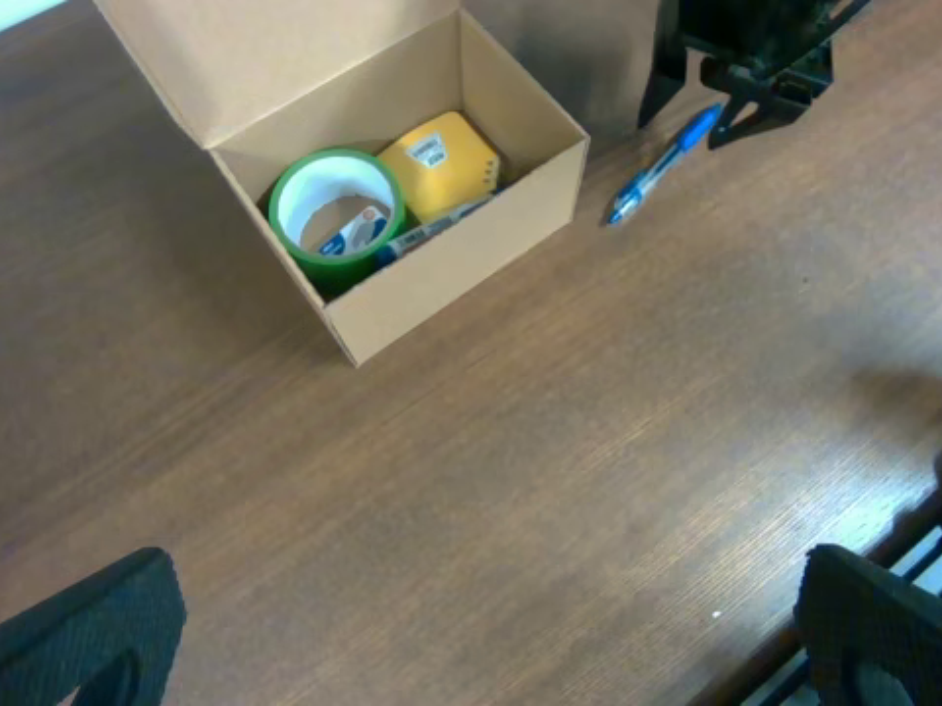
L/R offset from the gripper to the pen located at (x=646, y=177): right by 11.3 cm
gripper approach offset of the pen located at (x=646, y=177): 42.1 cm
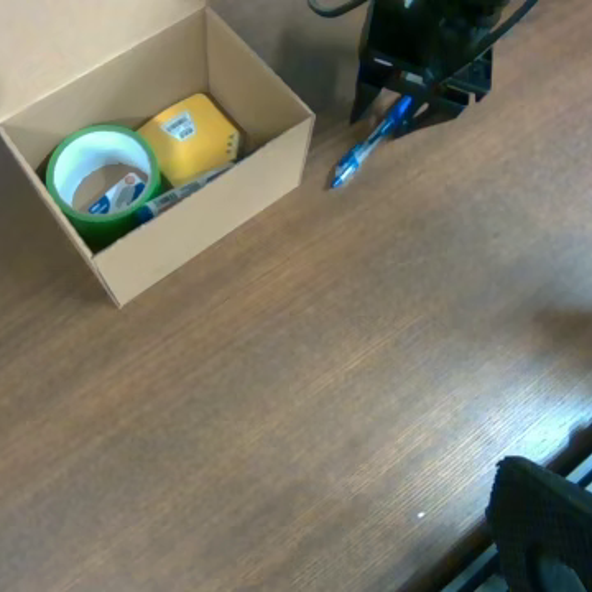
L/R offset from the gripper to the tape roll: left by 11.7 cm
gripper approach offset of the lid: 35.9 cm
